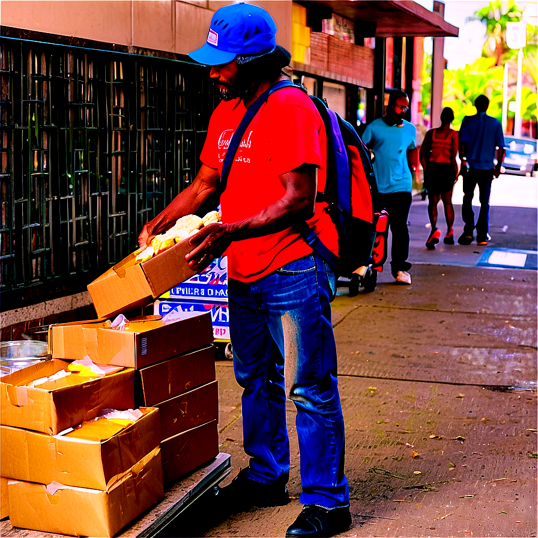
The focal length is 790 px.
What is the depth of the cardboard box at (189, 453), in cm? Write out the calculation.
Edge pixels: (217, 420), (165, 487)
Real size ≈ 36.7 cm
Apparent size = √((217 − 165)² + (487 − 420)²) = 85 px
Distance = focal length × real size ÷ apparent size = 790 × 36.7 ÷ 85 = 341.1 cm
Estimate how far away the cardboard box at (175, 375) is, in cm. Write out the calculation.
Edge pixels: (134, 391), (214, 364)
Real size ≈ 35.2 cm
Apparent size = √((214 − 134)² + (391 − 364)²) = 84 px
Distance = focal length × real size ÷ apparent size = 790 × 35.2 ÷ 84 = 331.0 cm
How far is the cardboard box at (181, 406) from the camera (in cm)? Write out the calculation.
Edge pixels: (152, 406), (217, 382)
Real size ≈ 30.0 cm
Apparent size = √((217 − 152)² + (406 − 382)²) = 69 px
Distance = focal length × real size ÷ apparent size = 790 × 30.0 ÷ 69 = 343.5 cm
